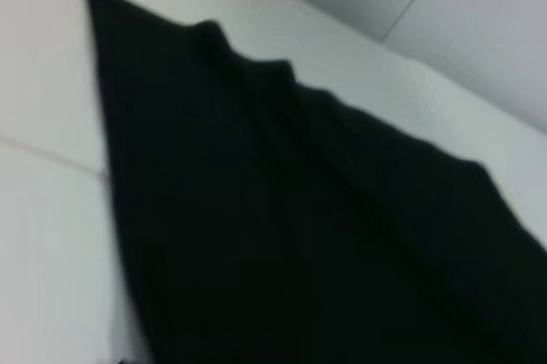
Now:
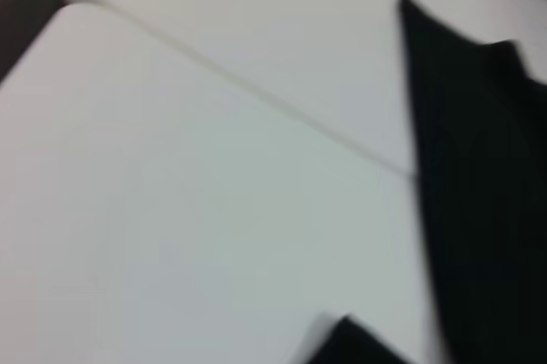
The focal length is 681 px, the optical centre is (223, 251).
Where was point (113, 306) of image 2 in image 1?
out of view
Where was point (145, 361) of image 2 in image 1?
out of view
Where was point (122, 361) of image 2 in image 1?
out of view
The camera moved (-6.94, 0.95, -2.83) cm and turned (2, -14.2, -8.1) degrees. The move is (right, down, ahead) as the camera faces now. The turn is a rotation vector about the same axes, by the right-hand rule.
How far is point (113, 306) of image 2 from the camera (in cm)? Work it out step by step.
Match in image 1: out of view, so can't triangulate
Depth by eye ≈ 24.3 cm
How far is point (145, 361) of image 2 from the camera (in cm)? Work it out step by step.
Match in image 1: out of view, so can't triangulate
Depth by eye ≈ 23.5 cm
